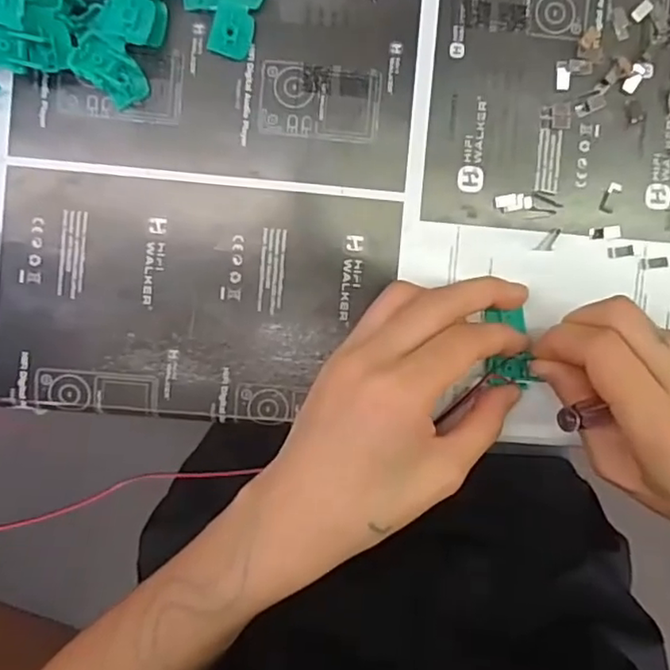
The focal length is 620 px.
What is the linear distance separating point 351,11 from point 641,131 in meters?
0.148

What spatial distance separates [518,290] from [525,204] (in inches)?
1.71

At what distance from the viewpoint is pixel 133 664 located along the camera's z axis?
0.286 meters

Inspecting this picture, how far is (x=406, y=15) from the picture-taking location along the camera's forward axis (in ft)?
0.900

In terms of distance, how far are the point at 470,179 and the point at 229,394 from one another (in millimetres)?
152

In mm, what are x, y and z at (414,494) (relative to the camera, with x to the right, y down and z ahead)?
(32, 63, 251)

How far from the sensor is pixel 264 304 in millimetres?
290

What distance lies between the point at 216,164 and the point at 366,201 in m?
0.071

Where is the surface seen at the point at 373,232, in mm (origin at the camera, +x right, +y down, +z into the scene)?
(18, -49, 287)

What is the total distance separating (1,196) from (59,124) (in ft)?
0.139

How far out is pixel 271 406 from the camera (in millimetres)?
296

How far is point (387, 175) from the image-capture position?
0.284 metres

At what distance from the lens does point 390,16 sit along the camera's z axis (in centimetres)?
27.5

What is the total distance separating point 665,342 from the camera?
0.242 metres

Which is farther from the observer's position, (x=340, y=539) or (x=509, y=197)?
(x=509, y=197)

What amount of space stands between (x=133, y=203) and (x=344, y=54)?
4.68 inches

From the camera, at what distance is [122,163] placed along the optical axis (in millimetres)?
276

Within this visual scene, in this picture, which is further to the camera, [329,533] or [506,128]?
[506,128]

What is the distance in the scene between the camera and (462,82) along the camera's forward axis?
0.279 metres

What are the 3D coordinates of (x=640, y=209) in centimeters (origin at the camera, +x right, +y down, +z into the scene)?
(14.6, -6.0, 28.6)

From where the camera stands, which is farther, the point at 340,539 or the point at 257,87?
the point at 257,87
